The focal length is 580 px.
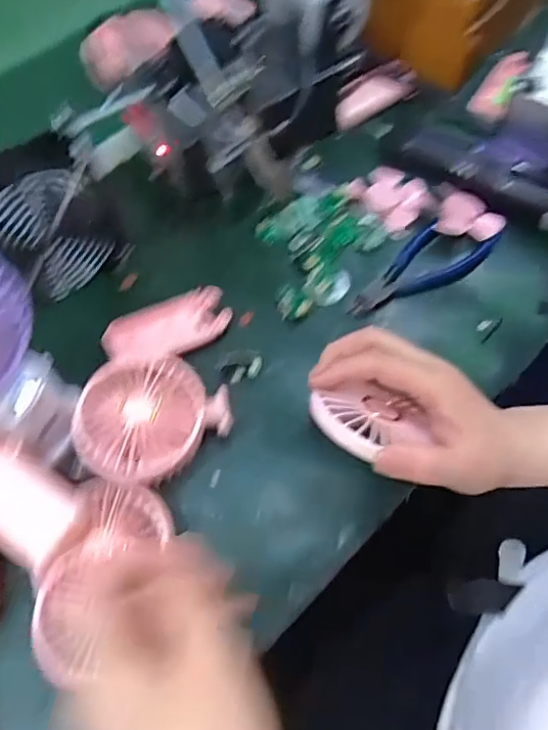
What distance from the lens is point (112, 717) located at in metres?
0.239

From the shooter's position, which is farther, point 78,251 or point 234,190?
point 234,190

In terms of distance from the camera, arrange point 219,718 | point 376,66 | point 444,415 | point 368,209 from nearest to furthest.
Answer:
point 219,718
point 444,415
point 368,209
point 376,66

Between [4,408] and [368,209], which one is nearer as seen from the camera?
[4,408]

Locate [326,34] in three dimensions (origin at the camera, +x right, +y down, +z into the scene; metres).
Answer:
(0.044, -0.277, 0.490)

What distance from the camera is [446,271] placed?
49.5 cm

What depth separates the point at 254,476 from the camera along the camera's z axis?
43.4cm

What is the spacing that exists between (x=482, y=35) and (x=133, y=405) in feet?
1.772

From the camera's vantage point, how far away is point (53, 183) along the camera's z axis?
0.424m

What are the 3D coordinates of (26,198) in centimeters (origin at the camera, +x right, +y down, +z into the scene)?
(-17.8, -11.9, 42.0)

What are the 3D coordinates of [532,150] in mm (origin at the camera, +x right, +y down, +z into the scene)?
(232, -192, 524)

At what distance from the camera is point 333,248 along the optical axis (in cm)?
51.4

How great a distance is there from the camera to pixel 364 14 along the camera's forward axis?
19.60 inches

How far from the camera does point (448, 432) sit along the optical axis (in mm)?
348

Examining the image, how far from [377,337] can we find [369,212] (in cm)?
19.2

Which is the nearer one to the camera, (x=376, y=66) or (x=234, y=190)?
(x=234, y=190)

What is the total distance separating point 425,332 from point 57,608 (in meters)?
0.334

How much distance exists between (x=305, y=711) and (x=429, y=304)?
13.94 inches

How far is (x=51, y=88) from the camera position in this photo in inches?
29.18

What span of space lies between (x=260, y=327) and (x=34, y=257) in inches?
7.23

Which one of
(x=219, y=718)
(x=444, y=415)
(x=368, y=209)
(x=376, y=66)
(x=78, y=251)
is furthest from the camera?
(x=376, y=66)

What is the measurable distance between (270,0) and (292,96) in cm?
8.3

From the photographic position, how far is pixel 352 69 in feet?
1.845
